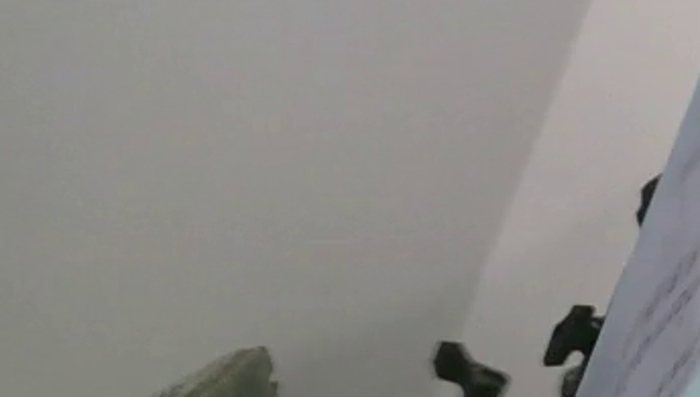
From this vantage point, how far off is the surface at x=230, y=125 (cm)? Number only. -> 68.6
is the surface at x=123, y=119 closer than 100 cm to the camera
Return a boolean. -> true
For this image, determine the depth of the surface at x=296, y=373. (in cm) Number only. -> 85.6
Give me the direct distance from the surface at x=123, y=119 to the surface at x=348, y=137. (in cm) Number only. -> 21.5
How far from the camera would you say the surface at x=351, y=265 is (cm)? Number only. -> 85.2
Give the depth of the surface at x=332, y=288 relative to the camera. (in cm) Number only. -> 84.5
